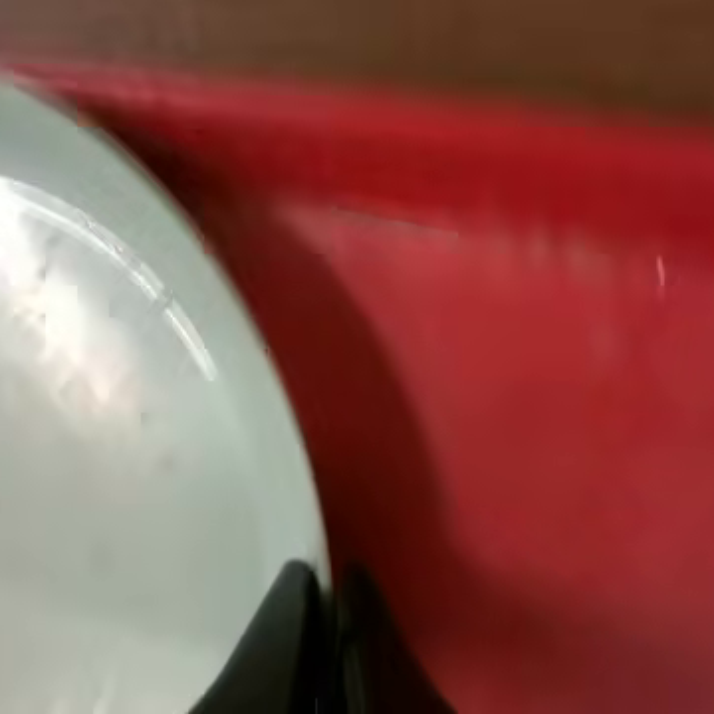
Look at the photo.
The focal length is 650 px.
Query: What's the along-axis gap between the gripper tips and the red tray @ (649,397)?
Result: 1.4 cm
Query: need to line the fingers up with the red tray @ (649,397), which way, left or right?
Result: right
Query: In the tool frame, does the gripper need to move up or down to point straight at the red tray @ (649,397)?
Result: up
